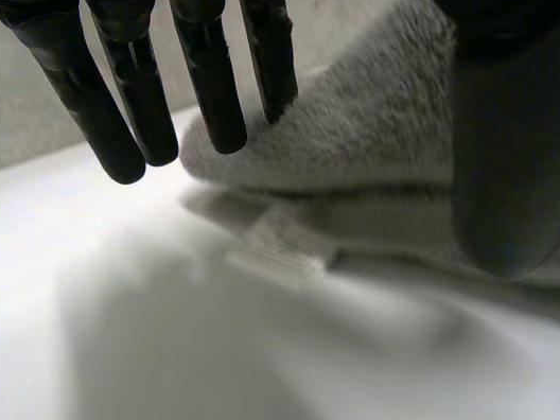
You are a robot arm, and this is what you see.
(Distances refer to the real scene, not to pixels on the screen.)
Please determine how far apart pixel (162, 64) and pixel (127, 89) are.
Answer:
Around 537 mm.
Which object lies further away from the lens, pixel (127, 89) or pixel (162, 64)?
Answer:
Pixel (162, 64).
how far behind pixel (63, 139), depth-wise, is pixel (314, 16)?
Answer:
Around 176 mm.
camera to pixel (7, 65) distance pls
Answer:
Around 518 mm.
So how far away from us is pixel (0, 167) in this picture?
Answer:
Around 538 mm.
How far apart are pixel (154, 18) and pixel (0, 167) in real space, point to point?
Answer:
Around 297 mm.
